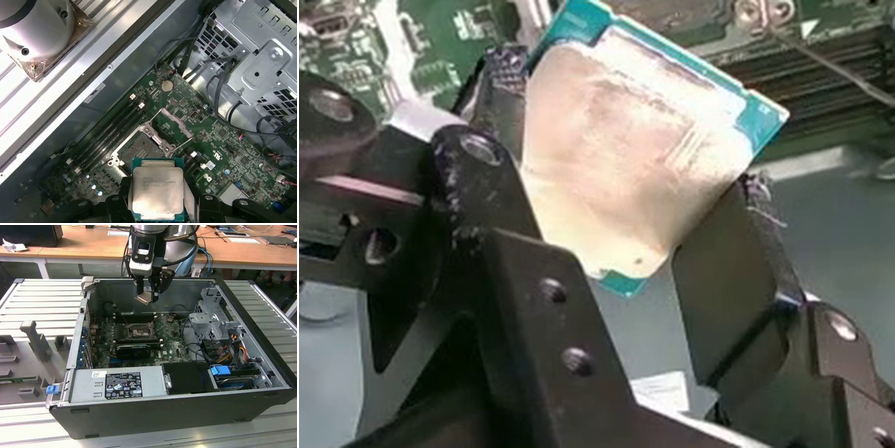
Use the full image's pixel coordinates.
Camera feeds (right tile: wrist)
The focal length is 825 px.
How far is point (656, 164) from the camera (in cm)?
14.8
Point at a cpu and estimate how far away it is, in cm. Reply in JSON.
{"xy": [631, 158], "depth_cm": 14.7}
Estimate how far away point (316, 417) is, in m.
0.286
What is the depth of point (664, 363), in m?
0.264
